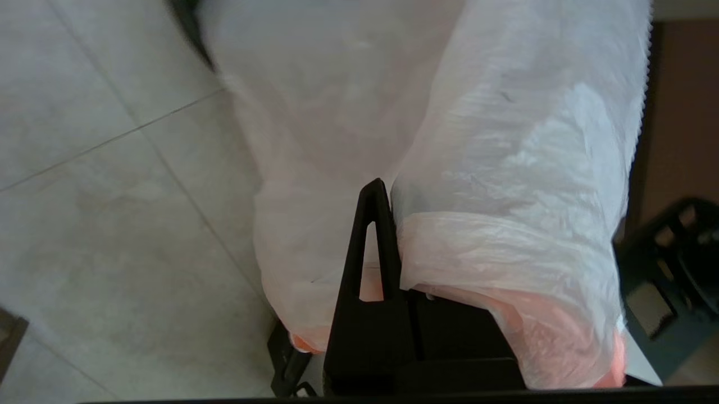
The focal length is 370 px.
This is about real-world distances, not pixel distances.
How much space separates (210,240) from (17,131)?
0.969 feet

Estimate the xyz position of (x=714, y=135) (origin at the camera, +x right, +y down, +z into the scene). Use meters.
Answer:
(0.941, -0.189, 0.950)

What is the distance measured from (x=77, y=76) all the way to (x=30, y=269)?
11.59 inches

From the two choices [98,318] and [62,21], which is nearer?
[62,21]

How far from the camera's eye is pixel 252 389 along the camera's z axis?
0.793 m

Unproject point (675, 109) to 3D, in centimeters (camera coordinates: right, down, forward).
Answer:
(88.4, -27.3, 100.0)

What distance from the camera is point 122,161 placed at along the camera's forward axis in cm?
53.1

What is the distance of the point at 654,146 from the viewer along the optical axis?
3.603ft

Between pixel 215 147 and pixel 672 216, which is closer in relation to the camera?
pixel 672 216

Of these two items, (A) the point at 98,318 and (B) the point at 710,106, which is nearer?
(A) the point at 98,318

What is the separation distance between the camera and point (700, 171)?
101.9cm

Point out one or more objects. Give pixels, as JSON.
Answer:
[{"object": "new bag", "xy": [505, 168]}]

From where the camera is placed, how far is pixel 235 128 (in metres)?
0.586

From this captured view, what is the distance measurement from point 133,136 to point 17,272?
0.861 ft

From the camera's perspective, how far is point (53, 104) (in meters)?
0.472

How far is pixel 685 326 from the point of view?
17.57 inches

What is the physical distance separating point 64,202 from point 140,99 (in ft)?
0.609

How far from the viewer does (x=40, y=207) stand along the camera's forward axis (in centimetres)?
50.9
